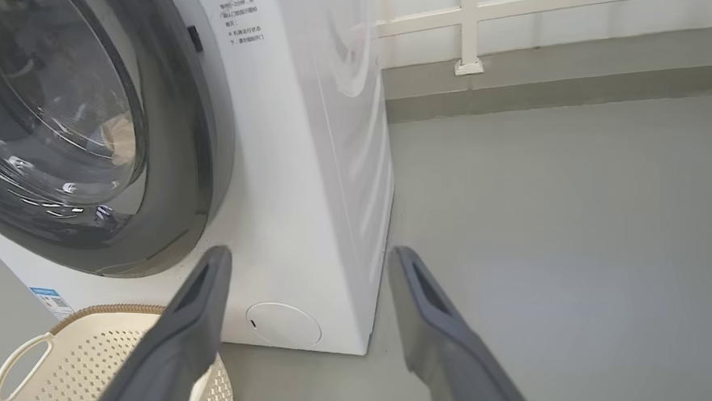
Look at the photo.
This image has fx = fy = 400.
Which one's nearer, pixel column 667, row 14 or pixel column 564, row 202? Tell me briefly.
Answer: The closer one is pixel column 564, row 202.
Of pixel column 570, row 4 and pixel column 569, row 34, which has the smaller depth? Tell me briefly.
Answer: It looks like pixel column 570, row 4 is nearer.
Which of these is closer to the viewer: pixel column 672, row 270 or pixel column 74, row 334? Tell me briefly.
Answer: Pixel column 74, row 334 is closest.
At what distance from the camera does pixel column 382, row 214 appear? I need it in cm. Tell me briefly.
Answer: Approximately 69.9 cm.
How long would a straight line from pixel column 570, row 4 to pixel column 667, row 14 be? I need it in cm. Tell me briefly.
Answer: Roughly 31.9 cm.
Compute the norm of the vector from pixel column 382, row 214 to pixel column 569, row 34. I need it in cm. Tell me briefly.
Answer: Roughly 85.2 cm.
